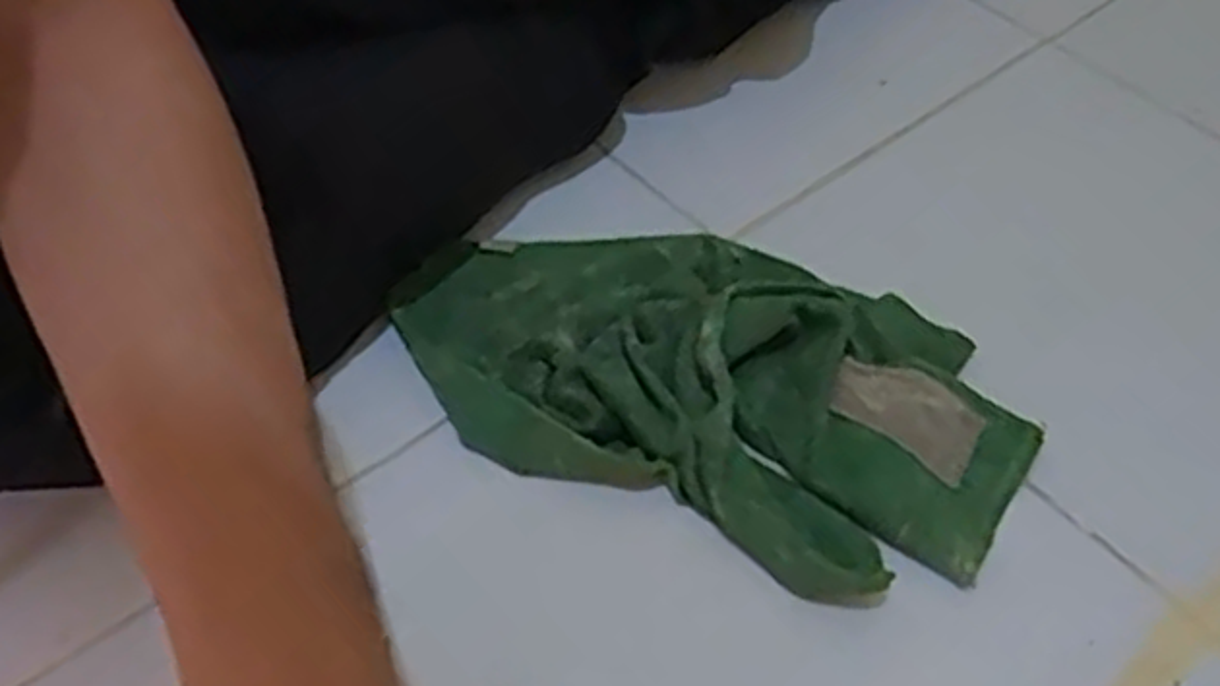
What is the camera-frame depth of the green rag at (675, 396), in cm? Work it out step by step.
Edges: (413, 272), (999, 525)
Actual size parallel to the image plane: about 30.9 cm
Size in the image = sqrt((999 - 413)^2 + (525 - 272)^2) = 638 px
Focal length: about 1230 px
Depth = focal length * actual size / size in the image = 1230 * 30.9 / 638 = 59.6 cm
